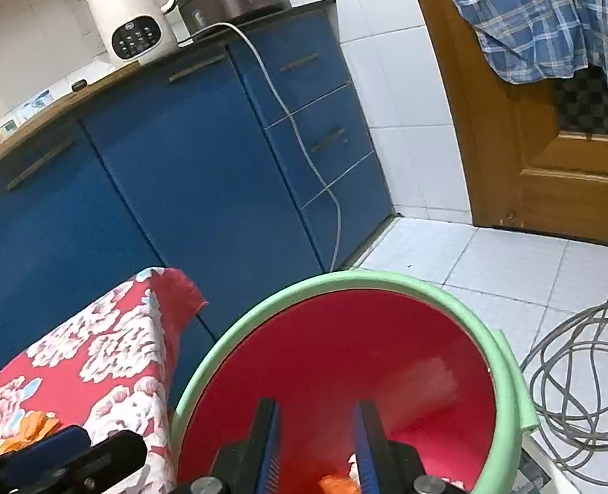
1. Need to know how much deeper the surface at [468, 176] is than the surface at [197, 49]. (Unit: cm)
The surface at [468, 176] sits 29.9 centimeters further back.
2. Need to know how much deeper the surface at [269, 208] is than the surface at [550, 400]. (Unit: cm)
The surface at [269, 208] sits 35.6 centimeters further back.
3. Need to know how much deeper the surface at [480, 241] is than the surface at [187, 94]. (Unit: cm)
The surface at [480, 241] sits 33.5 centimeters further back.
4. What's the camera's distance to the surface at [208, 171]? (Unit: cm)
About 86.8 centimeters from the camera.
